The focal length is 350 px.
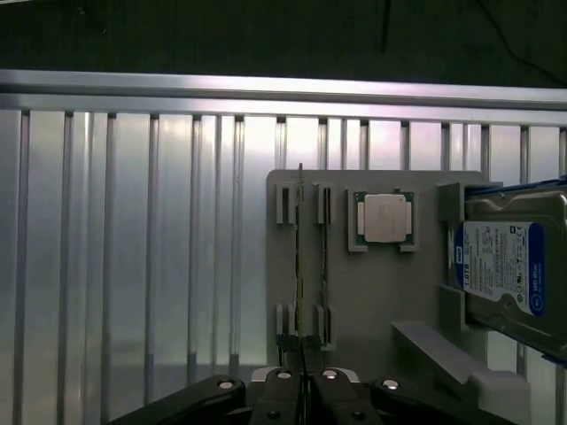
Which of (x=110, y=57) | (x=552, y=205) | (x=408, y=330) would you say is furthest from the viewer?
(x=110, y=57)

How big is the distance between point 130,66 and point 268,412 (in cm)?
130.2

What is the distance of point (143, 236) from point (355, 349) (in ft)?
0.729

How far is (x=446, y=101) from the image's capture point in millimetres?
339

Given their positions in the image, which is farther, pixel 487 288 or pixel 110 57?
pixel 110 57

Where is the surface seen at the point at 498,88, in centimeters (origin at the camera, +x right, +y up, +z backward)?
(21.2, 12.5, -33.9)

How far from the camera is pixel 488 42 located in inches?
48.49

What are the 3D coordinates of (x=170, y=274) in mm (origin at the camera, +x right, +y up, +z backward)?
(-105, -54, -325)

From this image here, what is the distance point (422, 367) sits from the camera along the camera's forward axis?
0.324 m

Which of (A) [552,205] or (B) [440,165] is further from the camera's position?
(B) [440,165]

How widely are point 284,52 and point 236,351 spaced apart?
1101mm

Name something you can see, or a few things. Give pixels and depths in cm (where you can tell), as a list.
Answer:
- ram [301,258]
- grey holder [372,301]: 32.2 cm

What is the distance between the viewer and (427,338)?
28.4 centimetres

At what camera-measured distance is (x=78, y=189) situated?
1.059 feet

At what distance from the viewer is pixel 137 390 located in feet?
1.055

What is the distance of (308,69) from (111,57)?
2.174ft

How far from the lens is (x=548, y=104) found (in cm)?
34.0

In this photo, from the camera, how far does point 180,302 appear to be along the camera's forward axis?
32.4 centimetres
